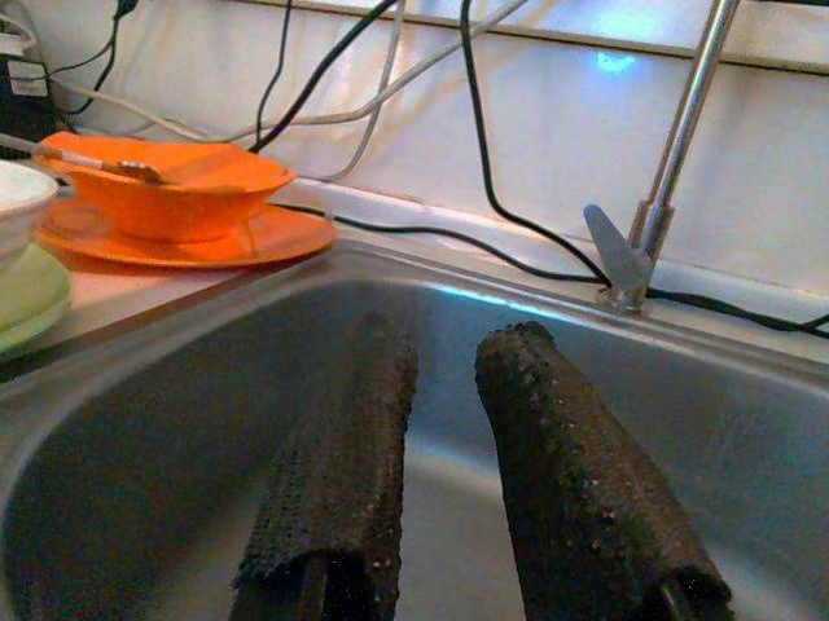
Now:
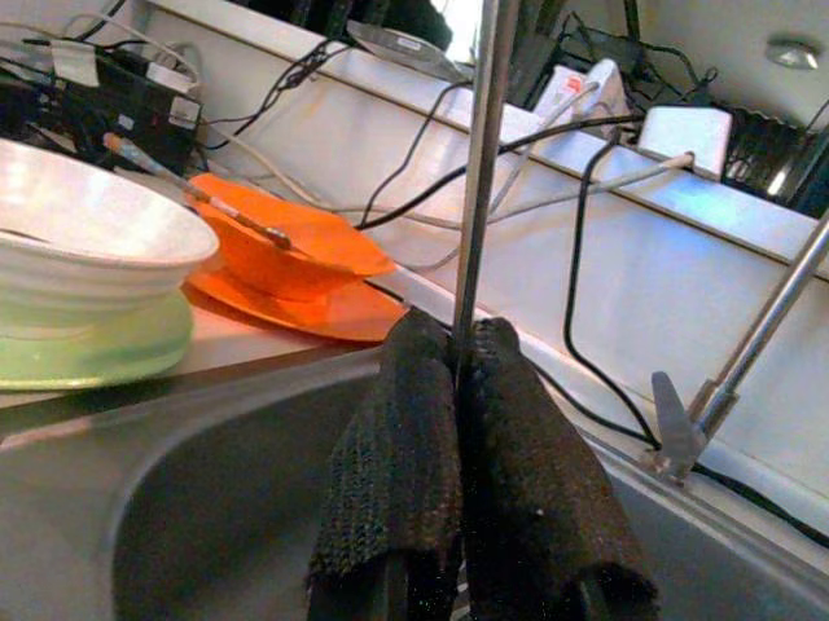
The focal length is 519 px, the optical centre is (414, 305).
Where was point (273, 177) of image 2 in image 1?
[153, 125]
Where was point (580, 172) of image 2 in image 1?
[458, 18]
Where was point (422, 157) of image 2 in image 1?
[296, 53]
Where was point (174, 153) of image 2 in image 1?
[31, 126]
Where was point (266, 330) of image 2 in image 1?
[171, 276]
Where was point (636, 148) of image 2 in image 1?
out of view
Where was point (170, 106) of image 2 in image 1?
[8, 75]
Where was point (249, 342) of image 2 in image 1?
[153, 291]
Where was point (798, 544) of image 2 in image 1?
[757, 334]
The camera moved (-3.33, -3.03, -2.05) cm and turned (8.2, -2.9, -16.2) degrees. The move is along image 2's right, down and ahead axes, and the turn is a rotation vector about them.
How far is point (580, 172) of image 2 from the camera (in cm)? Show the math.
Same point in image 1: (458, 18)
Lens distortion: small
Without the rotation = (458, 18) rotated by (-8.2, 2.9, 16.2) degrees = (545, 131)
Shift in y = 131 - 172 = -41 px
Pixels from centre = 131 - 305 = -174 px
Depth = (focal length * move down - pixels from centre * move ahead) / shift = (519 * (-3.03) - (-174) * (-2.05)) / (-41) = (-1572.57 - 356.7) / (-41) = -1929.27 / (-41) = 47.1 cm
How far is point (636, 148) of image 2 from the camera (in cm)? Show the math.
Same point in image 1: out of view, so can't triangulate
Estimated depth ~ 45.0 cm
